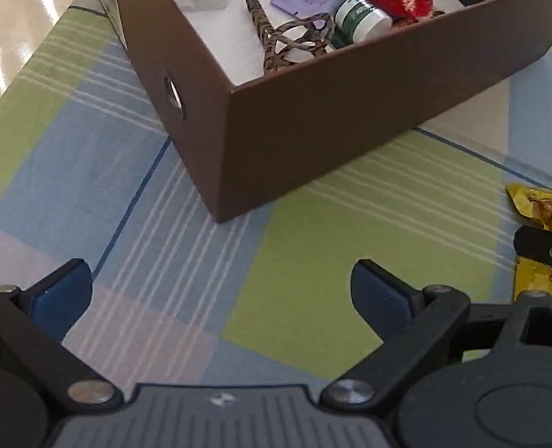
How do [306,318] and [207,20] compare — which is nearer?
[306,318]

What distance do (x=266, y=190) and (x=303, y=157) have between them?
0.03 metres

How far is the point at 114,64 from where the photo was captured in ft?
0.88

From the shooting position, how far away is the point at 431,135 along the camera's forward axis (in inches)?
11.26

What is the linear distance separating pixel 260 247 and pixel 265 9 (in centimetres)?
18.2

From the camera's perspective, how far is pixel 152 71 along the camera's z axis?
0.22m

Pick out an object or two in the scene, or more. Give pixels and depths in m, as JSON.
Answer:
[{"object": "green-capped jar", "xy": [359, 13], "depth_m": 0.281}, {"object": "brown cardboard box", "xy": [350, 129], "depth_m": 0.213}]

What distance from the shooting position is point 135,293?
218 mm

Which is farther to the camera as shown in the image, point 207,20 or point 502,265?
point 207,20

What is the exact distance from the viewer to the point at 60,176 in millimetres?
234

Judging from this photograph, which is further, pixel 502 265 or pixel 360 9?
pixel 360 9

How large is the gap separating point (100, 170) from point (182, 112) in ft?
0.25

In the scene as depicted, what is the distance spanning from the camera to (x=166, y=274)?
225 mm

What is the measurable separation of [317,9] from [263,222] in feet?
0.56

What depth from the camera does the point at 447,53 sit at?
194mm

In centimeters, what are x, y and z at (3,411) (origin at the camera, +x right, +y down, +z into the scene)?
(-3.8, 2.9, 5.2)

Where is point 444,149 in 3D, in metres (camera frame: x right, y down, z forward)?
(0.115, -0.047, 0.284)

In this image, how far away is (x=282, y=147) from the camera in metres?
0.19
